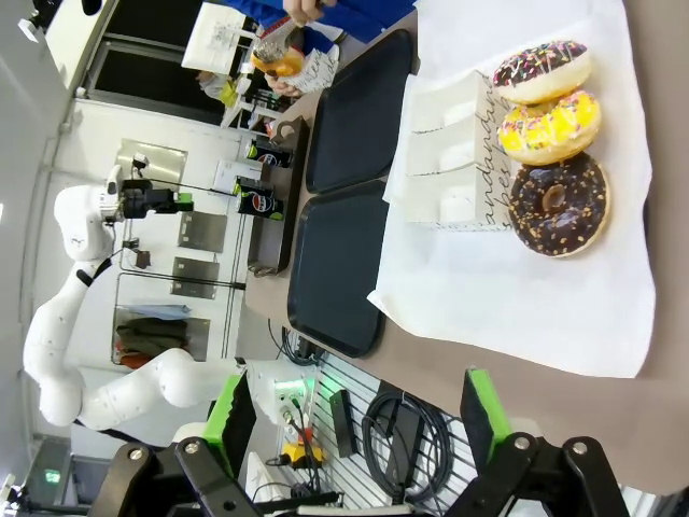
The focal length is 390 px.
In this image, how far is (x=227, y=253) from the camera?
3734 mm

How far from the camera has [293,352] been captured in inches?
39.59

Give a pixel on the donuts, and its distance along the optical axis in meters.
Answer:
(554,126), 0.250 meters

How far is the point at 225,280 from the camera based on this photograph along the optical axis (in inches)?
147.74

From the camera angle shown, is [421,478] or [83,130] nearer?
[421,478]

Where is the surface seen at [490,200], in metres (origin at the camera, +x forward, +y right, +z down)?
(0.338, 0.139, -0.064)

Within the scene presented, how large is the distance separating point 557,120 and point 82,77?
4.312 m

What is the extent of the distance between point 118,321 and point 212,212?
1.423 meters

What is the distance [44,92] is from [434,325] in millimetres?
3643

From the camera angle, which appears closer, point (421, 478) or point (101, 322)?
point (421, 478)

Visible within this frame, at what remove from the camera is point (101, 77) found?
3127 millimetres

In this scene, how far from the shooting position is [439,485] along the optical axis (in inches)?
21.24

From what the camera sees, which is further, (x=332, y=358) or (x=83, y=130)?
(x=83, y=130)

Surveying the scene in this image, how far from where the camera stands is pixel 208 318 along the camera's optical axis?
372.8cm

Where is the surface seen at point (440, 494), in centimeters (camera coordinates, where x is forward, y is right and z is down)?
(53.7, 16.1, 35.4)

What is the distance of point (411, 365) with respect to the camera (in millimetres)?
463

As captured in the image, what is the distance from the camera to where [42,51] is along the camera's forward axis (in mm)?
2088

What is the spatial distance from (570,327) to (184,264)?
12.191 ft
